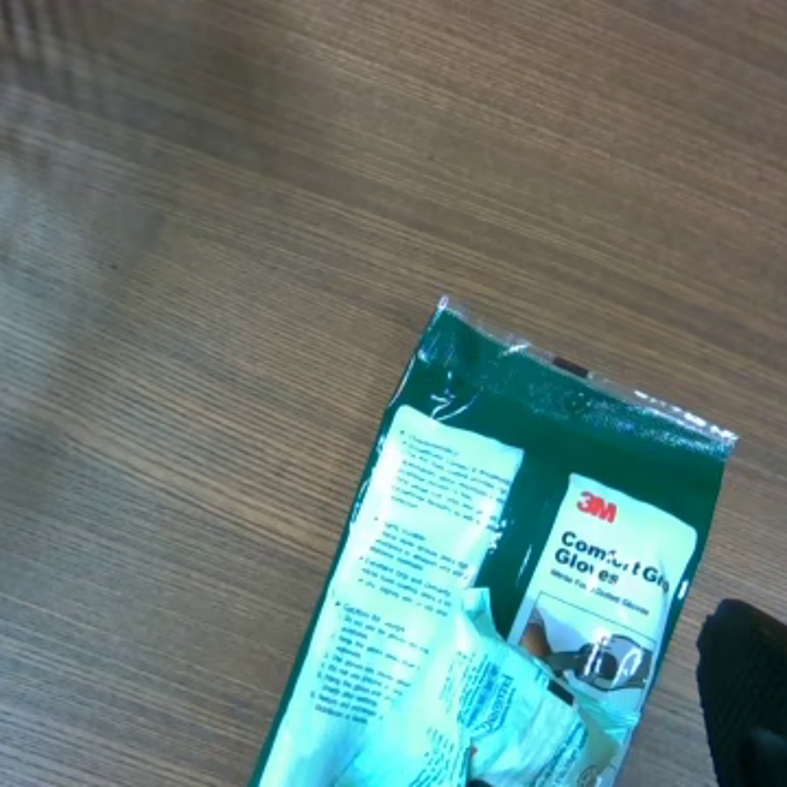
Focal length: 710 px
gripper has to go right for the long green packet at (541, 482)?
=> Yes
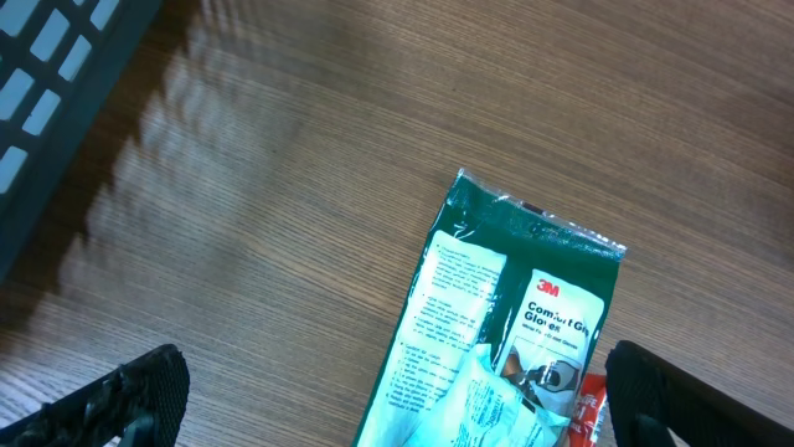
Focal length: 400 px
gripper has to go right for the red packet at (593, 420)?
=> Yes
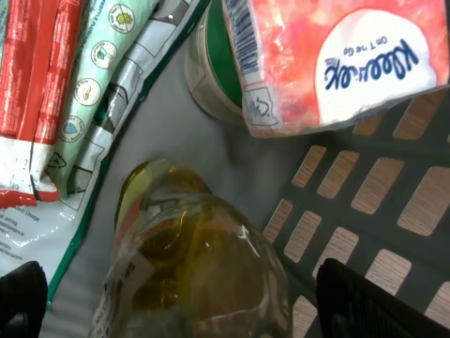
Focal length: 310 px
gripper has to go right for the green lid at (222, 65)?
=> Yes
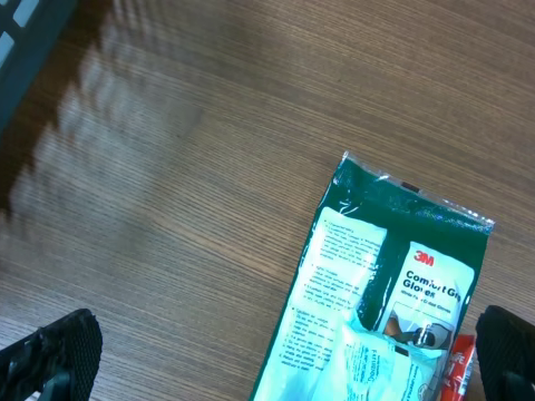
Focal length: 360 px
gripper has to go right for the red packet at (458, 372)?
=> Yes
